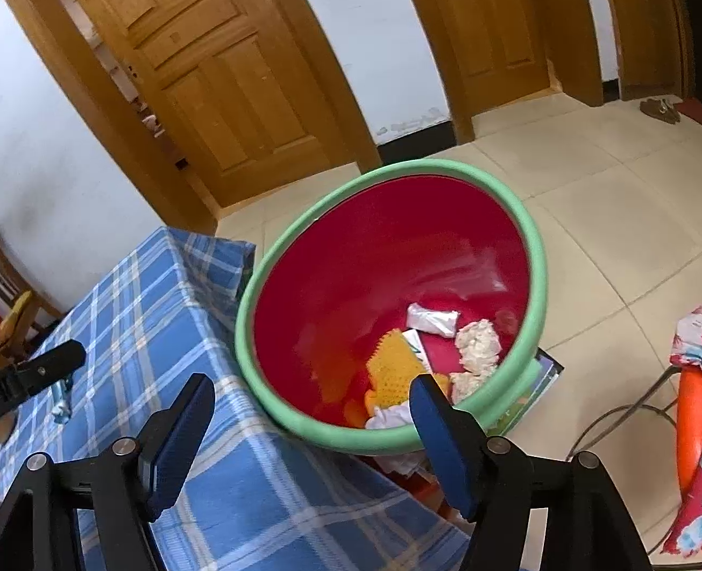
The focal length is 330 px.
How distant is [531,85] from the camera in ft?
4.632

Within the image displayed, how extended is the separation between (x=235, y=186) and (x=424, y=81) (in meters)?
1.060

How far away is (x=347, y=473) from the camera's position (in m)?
0.221

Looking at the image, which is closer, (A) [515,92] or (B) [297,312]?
(B) [297,312]

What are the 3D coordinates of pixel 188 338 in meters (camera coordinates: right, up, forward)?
(-0.129, -0.042, 0.241)

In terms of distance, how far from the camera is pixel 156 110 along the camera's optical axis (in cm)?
124.7

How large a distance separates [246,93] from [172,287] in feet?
4.288

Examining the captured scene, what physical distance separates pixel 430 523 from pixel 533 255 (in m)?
0.205

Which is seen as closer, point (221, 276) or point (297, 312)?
point (297, 312)

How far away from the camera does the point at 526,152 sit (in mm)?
1138

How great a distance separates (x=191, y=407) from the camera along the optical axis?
8.7cm

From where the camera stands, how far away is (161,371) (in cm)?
22.6

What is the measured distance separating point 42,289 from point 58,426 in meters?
1.890

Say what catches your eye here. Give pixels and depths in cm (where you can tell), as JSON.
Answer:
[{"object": "crumpled wad", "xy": [477, 343], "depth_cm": 38.2}, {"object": "white wrapper", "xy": [431, 320], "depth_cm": 43.7}, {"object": "yellow net", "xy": [395, 364]}]

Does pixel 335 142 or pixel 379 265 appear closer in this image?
pixel 379 265

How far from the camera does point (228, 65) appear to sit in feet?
3.733

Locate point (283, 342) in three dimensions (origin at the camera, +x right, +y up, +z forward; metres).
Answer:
(-0.063, -0.053, 0.306)

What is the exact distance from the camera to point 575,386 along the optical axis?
57.1cm
